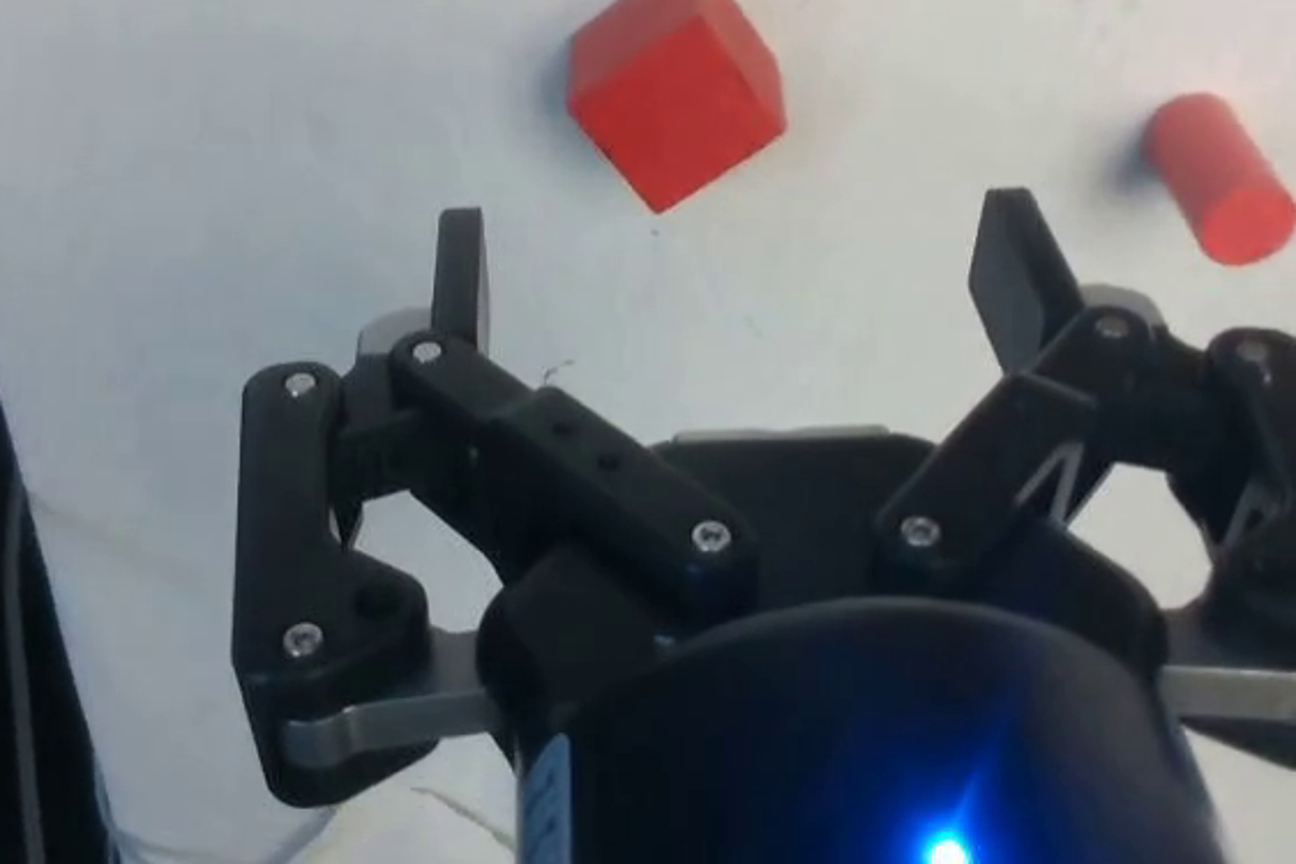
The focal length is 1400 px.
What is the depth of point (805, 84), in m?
0.469
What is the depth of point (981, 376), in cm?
54.0
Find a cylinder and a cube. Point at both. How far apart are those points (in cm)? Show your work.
Cylinder: pixel (1218, 176), depth ~ 42.9 cm
Cube: pixel (674, 74), depth ~ 41.2 cm
Gap in the image plane ~ 16.8 cm
Depth gap = 42.9 - 41.2 = 1.7 cm
Straight-line distance = sqrt(gap in the image plane**2 + depth gap**2) = sqrt(16.8**2 + 1.7**2) = 16.9 cm
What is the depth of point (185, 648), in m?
0.675
